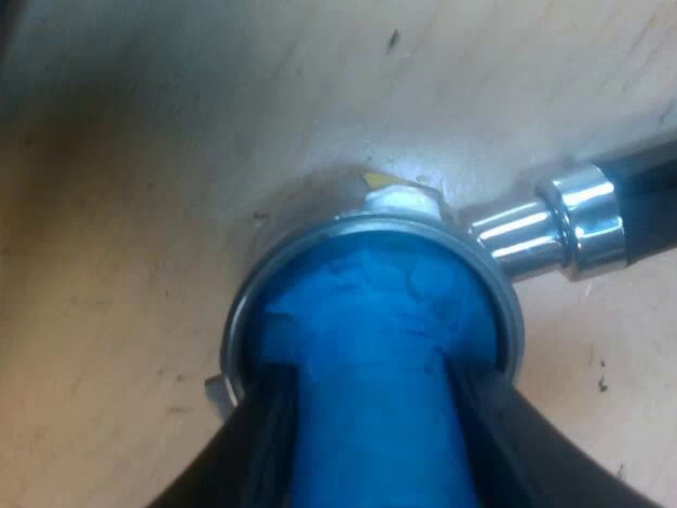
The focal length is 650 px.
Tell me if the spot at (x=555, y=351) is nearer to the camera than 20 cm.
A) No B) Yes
B) Yes
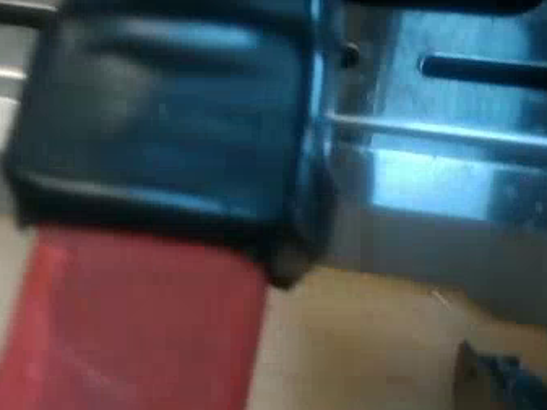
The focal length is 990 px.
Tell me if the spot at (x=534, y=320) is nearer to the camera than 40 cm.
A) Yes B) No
A) Yes
